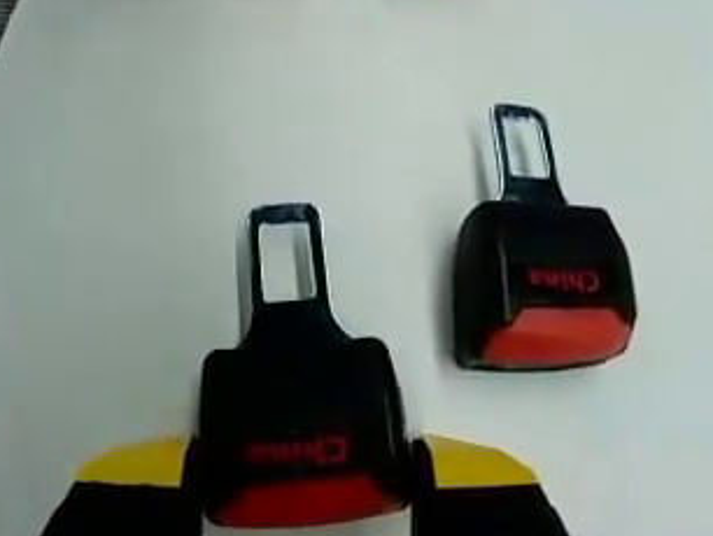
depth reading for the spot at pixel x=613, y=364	14.7 cm
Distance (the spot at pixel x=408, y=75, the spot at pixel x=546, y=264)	9.3 cm
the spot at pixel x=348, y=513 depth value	11.0 cm
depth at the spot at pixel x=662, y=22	21.9 cm
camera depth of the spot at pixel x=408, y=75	17.9 cm
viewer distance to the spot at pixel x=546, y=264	13.1 cm
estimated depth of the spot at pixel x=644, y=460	13.6 cm
